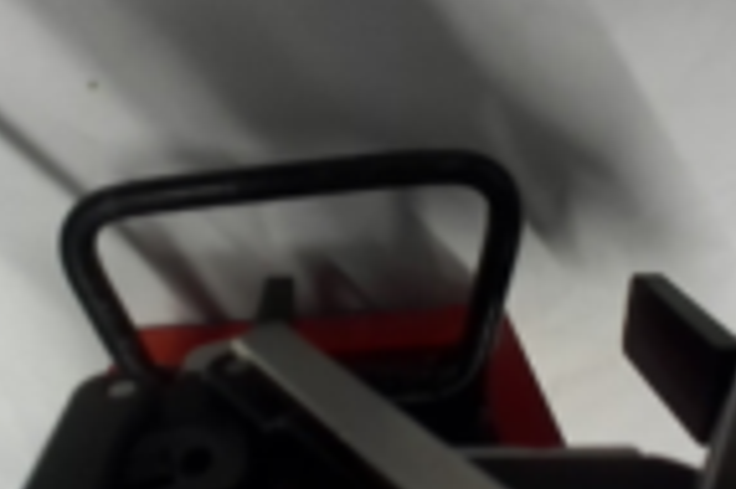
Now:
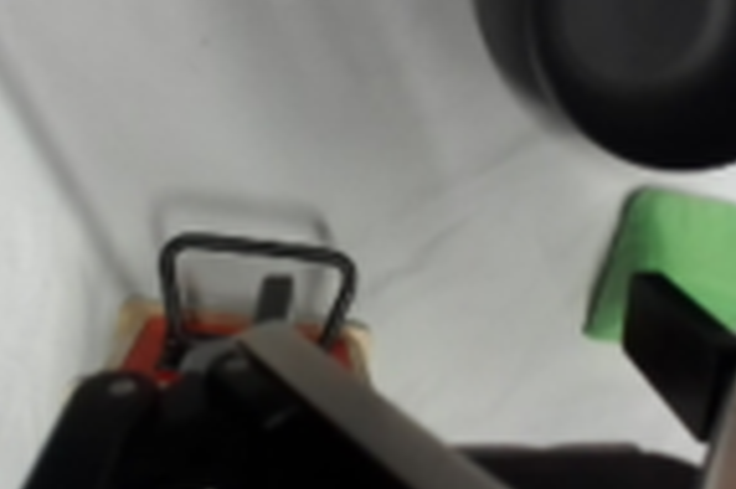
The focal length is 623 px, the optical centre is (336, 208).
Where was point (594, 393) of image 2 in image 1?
out of view
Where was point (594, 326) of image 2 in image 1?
out of view
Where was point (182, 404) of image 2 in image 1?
on the gripper
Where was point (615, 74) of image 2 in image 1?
out of view
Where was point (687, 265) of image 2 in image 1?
out of view
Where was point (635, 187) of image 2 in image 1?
out of view
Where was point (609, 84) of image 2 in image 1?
out of view
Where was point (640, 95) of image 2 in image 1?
out of view
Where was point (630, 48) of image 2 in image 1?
out of view
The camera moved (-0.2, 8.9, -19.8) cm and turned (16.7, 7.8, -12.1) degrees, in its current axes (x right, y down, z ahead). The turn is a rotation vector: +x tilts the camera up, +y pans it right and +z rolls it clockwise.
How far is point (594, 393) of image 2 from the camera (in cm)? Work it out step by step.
Same point in image 1: out of view, so can't triangulate
Estimated depth ~ 42.2 cm
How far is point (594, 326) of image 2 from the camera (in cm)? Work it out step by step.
Same point in image 1: out of view, so can't triangulate
Estimated depth ~ 40.3 cm
